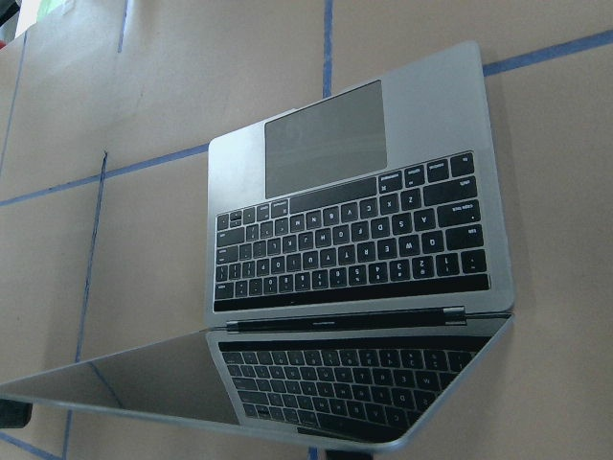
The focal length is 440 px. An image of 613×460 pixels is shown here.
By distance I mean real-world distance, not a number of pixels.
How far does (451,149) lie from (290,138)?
166 millimetres

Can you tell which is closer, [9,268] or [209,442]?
[209,442]

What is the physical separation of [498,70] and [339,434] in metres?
0.300

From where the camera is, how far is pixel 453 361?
23.3 centimetres

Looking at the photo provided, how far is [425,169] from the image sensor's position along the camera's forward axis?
13.91 inches

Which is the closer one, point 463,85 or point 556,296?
point 556,296

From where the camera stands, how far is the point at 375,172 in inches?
14.92

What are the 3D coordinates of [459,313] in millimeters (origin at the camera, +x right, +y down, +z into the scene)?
(108, 61, 317)

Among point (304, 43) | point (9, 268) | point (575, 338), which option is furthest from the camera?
point (9, 268)

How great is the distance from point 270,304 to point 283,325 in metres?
0.025

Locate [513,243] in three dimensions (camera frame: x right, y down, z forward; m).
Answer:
(0.145, 0.011, 0.312)

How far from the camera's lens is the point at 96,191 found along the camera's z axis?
26.02 inches

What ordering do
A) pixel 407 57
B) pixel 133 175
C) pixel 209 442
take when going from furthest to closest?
1. pixel 133 175
2. pixel 209 442
3. pixel 407 57

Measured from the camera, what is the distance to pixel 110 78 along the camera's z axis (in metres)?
0.701

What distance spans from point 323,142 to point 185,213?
0.206 meters

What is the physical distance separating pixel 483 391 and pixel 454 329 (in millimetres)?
46

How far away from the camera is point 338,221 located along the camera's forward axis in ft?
1.283

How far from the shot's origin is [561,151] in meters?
0.306

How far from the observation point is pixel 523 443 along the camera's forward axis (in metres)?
0.286

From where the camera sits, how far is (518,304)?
303 millimetres

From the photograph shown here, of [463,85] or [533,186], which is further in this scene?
[463,85]

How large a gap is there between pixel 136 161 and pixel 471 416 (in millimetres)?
515

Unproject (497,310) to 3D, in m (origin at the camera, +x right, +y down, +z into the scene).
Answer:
(0.129, 0.056, 0.302)
